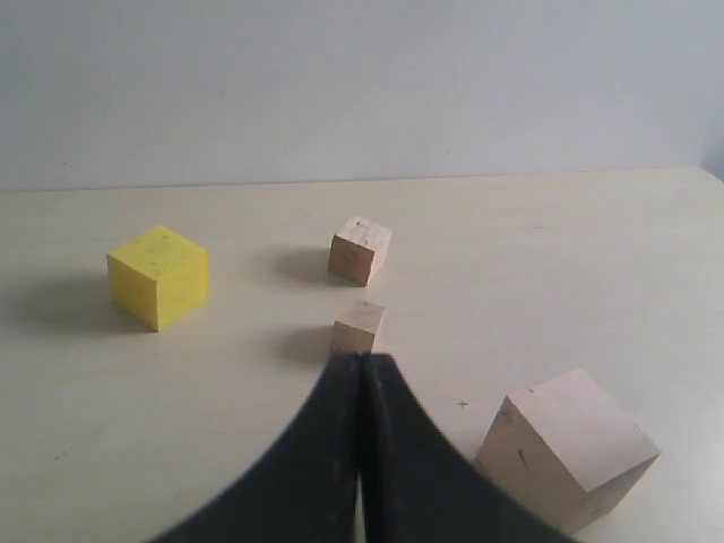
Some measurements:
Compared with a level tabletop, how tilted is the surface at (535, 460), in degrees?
89
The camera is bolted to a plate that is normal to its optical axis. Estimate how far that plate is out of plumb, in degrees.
39
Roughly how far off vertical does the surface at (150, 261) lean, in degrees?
90
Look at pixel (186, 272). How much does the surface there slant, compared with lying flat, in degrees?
88
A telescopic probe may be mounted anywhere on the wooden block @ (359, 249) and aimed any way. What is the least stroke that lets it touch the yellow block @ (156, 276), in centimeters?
13
